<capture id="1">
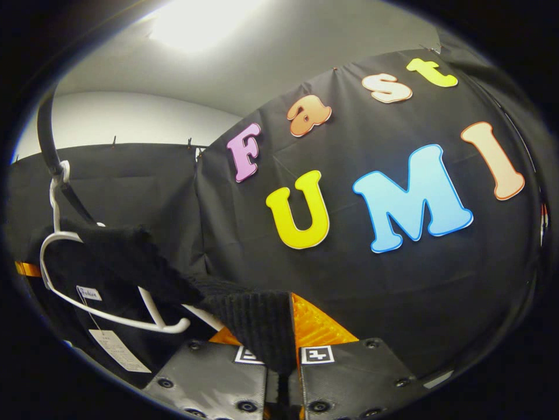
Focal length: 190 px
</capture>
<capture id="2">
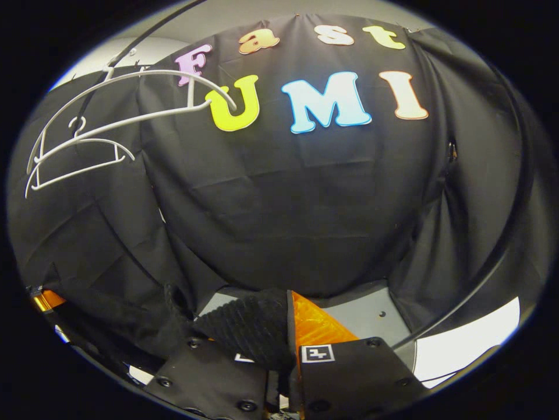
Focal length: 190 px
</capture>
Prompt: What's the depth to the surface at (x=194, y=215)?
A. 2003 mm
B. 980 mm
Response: B

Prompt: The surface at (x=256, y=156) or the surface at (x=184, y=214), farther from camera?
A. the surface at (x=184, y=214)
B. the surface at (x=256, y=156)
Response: A

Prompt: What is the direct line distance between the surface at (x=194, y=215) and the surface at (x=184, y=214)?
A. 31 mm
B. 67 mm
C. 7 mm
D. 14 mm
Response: B

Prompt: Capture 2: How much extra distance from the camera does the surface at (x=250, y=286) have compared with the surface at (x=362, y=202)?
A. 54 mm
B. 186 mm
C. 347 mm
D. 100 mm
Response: C

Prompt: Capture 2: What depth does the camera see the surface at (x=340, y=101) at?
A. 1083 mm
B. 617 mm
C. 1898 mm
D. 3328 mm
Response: B

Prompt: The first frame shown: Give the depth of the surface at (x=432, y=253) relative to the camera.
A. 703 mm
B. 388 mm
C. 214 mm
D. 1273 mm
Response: B

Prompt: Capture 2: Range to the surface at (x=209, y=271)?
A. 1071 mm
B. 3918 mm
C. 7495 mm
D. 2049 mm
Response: A

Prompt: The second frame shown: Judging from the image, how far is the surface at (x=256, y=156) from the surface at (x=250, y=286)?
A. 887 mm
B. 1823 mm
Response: A

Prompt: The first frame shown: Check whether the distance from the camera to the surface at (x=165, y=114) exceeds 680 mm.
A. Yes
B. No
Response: A

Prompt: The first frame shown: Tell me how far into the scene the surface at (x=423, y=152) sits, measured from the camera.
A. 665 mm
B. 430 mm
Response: B

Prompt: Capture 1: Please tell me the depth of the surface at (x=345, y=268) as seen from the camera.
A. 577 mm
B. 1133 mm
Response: A

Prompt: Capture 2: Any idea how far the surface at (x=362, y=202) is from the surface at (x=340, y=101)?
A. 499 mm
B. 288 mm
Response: A

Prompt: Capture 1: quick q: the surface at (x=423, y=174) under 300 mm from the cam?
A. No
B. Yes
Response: A

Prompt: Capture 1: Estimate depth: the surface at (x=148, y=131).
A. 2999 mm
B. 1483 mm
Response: B

